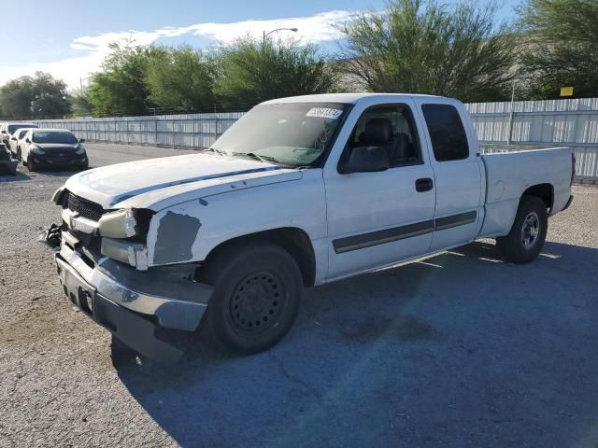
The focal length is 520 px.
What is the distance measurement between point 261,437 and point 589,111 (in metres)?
13.7

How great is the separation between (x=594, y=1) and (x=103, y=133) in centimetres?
3459

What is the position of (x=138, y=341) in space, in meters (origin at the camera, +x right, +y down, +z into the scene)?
(-0.99, 0.73, 3.22)

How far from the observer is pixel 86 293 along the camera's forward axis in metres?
3.46

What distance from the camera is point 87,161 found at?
17594mm

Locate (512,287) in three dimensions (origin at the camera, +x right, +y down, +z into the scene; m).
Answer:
(2.25, 0.67, 5.48)

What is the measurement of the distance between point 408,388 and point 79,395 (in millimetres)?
2136

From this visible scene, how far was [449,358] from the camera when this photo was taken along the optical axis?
3.85 m

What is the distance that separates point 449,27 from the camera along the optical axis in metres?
22.8

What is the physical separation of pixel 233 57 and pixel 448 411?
34.4 m

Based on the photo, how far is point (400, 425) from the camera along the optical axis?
3.04 meters

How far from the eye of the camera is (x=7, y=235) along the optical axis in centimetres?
766

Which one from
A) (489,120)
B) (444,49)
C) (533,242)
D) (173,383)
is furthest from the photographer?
(444,49)

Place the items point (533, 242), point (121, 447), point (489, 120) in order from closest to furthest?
point (121, 447) < point (533, 242) < point (489, 120)

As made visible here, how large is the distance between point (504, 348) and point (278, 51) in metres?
32.2

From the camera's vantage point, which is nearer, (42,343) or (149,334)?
(149,334)

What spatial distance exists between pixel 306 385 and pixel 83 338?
1913mm

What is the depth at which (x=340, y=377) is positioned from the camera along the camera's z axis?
141 inches

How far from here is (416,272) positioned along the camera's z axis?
598 centimetres

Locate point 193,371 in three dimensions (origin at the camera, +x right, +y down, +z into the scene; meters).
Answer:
(-0.74, 1.04, 3.67)

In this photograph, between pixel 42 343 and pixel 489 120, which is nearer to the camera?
pixel 42 343

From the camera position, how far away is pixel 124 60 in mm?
54031

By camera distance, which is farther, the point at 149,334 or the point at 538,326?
the point at 538,326
